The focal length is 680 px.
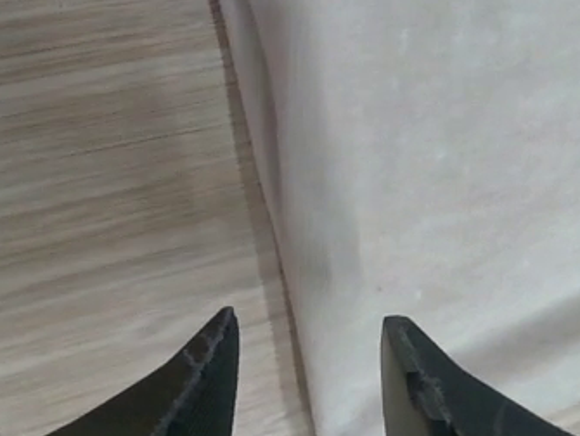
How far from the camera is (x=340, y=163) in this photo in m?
0.17

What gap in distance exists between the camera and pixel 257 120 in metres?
0.16

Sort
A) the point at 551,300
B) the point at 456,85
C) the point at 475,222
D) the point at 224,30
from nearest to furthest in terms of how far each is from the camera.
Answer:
the point at 224,30
the point at 456,85
the point at 475,222
the point at 551,300

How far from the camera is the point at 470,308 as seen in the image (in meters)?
0.21

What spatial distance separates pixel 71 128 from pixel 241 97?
3.7 centimetres

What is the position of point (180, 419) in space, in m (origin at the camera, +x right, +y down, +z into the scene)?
(-0.014, 0.026, 0.088)

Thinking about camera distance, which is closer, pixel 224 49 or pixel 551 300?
pixel 224 49

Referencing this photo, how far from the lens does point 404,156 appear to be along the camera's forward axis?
174 millimetres

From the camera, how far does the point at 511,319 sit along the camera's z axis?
21.4 cm

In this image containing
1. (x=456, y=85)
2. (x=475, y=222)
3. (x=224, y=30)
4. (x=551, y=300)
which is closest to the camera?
(x=224, y=30)

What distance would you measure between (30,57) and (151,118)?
2.6 centimetres

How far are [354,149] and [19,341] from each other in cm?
9.2

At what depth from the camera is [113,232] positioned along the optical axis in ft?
0.52

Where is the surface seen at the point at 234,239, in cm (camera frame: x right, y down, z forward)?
(-1.3, 0.5, 16.9)

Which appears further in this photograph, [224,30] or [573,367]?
[573,367]

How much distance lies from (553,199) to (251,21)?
10.6 cm

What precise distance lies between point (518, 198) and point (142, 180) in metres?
0.10

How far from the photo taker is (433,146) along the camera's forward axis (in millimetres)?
175

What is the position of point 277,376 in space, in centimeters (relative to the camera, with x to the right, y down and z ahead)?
(-0.3, 4.5, 19.3)

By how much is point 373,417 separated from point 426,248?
0.06m

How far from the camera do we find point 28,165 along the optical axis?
14.6 centimetres

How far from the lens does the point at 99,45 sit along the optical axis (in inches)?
5.51
